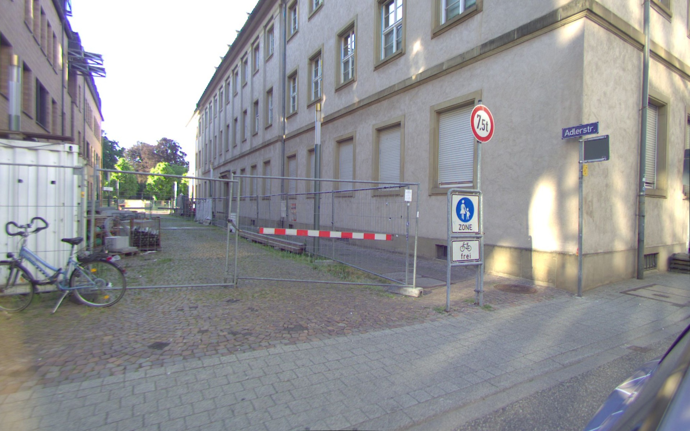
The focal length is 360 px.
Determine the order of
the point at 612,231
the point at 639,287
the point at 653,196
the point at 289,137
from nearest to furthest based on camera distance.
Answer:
the point at 639,287
the point at 612,231
the point at 653,196
the point at 289,137

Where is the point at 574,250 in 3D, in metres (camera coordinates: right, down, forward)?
(4.37, 0.71, 6.68)

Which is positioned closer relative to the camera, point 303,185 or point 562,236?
point 562,236

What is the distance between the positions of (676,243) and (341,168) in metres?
10.5

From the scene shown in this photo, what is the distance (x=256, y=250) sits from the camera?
37.7ft

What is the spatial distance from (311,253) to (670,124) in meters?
10.0

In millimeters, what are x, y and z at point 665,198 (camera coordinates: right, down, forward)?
(7860, -313, 8636)

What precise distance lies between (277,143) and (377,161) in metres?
9.20

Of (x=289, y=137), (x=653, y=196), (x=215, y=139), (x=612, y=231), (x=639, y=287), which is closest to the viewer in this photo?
(x=639, y=287)

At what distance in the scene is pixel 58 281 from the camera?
193 inches

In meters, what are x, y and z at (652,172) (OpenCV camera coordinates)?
(7.44, -0.89, 8.51)

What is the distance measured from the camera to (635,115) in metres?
7.63

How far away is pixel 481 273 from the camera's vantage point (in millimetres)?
8149

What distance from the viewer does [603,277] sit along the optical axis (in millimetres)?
7035

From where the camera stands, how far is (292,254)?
34.7ft

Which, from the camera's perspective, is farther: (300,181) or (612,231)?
(300,181)

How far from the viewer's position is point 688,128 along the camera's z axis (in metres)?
9.42

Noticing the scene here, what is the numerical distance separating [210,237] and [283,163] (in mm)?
6306

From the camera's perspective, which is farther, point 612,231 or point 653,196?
point 653,196

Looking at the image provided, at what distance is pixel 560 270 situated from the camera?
22.4 ft

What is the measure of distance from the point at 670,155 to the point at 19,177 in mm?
13418

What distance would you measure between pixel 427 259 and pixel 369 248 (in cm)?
283

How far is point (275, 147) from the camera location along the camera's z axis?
20212mm
